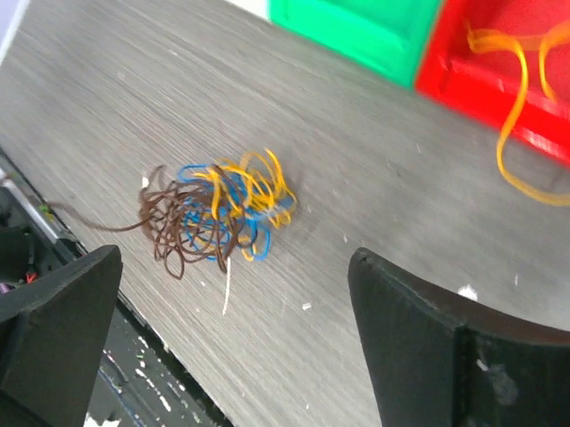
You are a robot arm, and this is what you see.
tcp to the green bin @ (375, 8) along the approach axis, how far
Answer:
roughly 21.3 centimetres
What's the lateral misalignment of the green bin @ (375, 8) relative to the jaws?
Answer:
10.2 centimetres right
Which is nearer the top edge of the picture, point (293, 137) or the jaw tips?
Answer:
point (293, 137)
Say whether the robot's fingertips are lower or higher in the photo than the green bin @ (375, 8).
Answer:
lower
